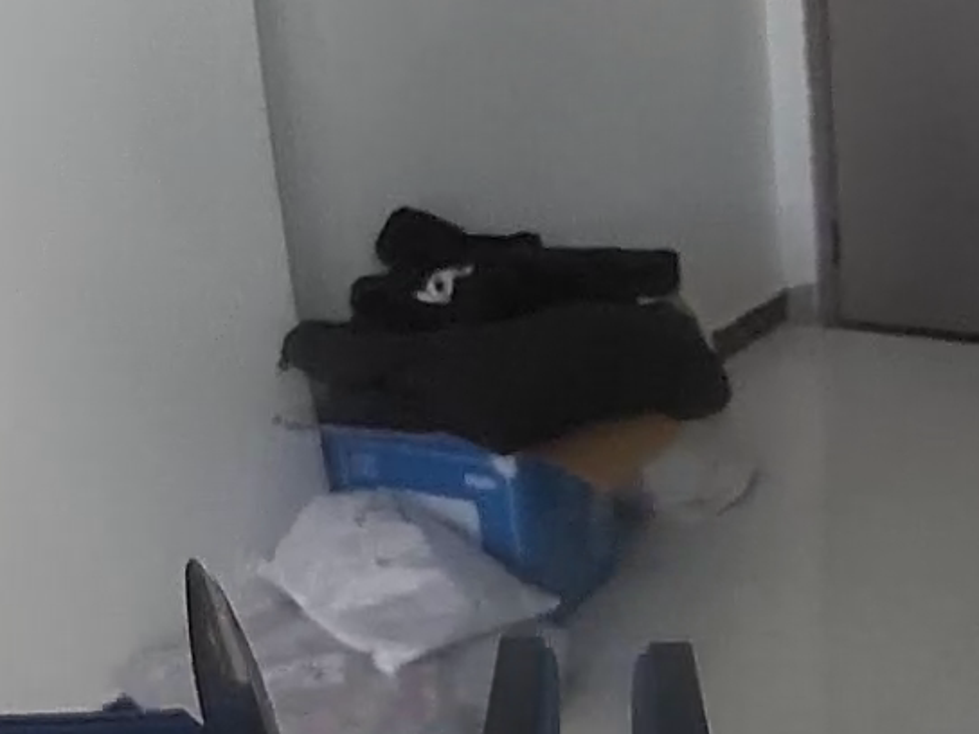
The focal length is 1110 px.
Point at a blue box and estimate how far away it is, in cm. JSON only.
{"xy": [558, 529], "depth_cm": 133.4}
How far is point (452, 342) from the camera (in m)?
1.185
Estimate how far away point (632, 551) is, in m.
1.557
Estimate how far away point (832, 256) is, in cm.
246.6
